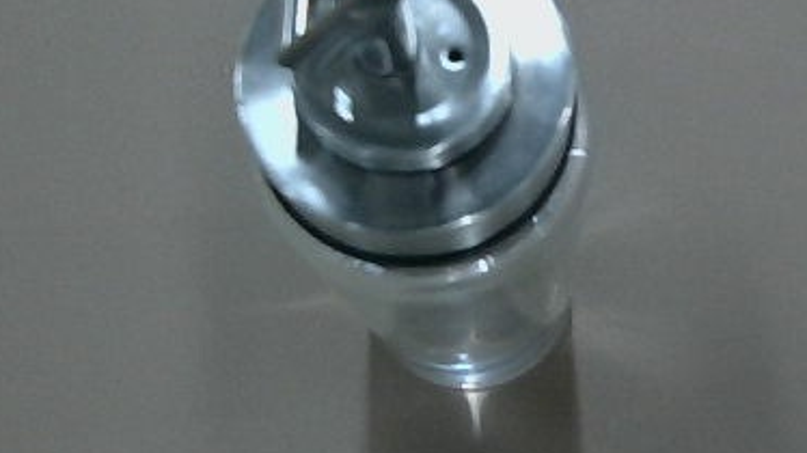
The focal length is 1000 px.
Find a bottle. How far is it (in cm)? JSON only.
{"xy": [411, 111], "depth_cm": 14.1}
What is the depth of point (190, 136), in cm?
31.8
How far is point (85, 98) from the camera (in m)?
0.321
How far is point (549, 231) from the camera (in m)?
0.165
